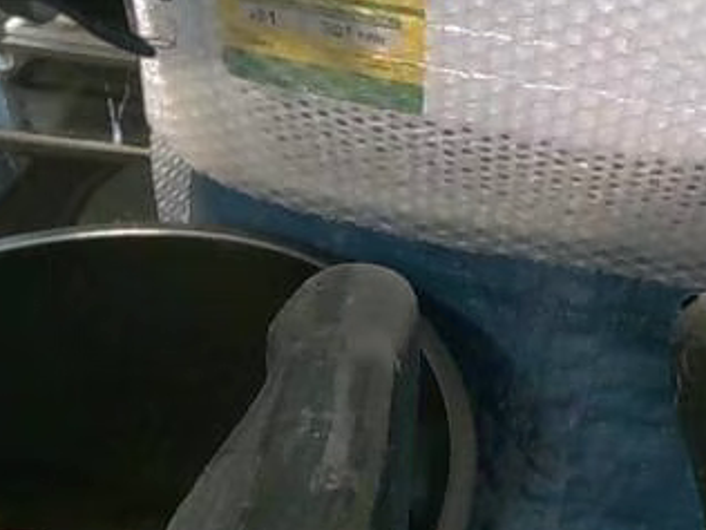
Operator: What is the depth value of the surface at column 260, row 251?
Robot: approximately 41.2 cm
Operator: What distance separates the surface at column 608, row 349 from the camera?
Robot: approximately 38.9 cm
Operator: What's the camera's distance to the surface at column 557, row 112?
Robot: approximately 31.8 cm
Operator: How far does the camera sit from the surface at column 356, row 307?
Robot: approximately 8.4 cm
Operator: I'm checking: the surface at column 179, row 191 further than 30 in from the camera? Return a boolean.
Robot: false
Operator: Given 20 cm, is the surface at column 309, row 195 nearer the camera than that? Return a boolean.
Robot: false
